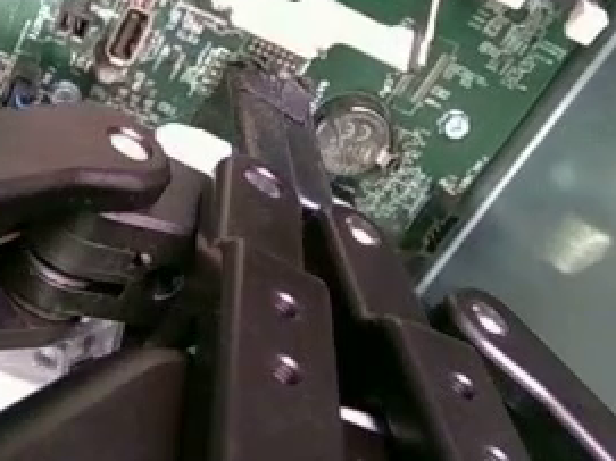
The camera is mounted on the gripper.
From the camera, how far is point (433, 418)? Answer: about 9.2 cm
Can you tell me which is farther away, point (171, 169) or point (383, 205)? Answer: point (383, 205)
Kindly provide the distance between point (383, 205) and point (89, 66). Answer: about 9.0 cm
